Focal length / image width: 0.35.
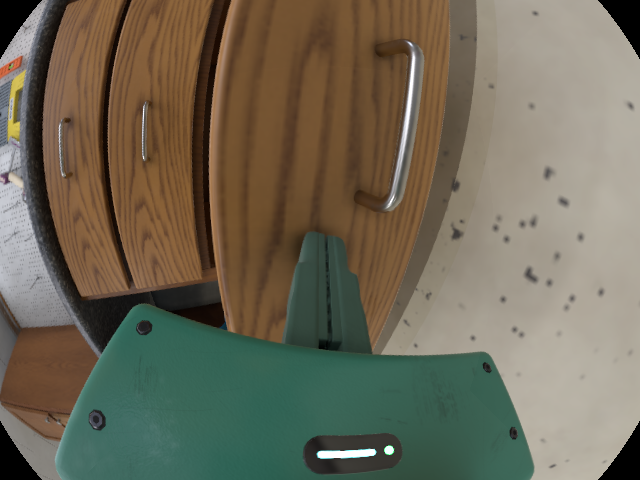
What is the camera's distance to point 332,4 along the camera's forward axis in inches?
2.72

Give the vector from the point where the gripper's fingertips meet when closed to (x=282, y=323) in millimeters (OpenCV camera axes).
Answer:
(-28, 64, 5)

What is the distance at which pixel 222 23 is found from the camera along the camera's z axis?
0.336m

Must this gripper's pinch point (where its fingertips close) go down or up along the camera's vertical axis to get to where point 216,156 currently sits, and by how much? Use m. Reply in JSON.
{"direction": "up", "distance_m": 0.033}

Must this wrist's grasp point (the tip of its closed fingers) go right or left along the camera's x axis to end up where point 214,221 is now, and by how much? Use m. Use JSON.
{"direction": "left", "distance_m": 0.052}

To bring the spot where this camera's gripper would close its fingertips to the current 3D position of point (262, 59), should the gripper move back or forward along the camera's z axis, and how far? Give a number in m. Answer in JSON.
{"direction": "back", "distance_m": 0.073}

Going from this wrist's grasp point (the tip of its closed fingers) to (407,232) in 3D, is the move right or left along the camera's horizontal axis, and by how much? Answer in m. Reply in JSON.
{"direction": "right", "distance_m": 0.075}

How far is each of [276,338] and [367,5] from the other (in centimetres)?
23.6

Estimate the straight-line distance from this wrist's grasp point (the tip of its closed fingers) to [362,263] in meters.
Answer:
0.044

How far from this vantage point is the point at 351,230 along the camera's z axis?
0.477 ft

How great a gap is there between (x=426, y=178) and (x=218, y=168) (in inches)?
6.17

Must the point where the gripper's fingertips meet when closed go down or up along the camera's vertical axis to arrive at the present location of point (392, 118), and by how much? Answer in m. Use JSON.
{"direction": "up", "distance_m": 0.075}

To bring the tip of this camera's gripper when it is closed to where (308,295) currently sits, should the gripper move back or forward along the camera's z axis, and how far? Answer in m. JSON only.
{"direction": "back", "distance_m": 0.068}

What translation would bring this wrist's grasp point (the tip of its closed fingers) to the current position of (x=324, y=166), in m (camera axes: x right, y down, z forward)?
(0.002, -0.036, -0.032)

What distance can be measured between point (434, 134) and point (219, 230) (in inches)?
6.71

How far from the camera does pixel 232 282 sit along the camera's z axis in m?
0.116

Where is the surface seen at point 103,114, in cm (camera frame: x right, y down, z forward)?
(-36.9, -21.4, 20.1)

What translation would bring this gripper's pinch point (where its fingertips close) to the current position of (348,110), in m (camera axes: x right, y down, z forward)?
(0.015, -0.067, -0.041)

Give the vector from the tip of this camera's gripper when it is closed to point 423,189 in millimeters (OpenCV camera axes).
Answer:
(87, -39, 24)

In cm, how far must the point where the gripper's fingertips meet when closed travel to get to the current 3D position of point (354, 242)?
2.4
